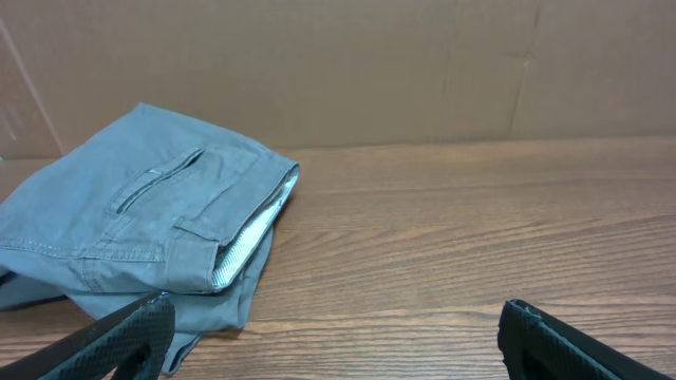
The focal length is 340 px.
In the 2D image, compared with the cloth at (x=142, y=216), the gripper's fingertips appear lower.
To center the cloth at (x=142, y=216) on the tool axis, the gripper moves 17.6 cm left and 8.3 cm down.
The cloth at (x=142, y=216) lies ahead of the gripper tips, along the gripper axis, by 19.2 cm.
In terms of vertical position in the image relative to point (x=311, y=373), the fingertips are further up.
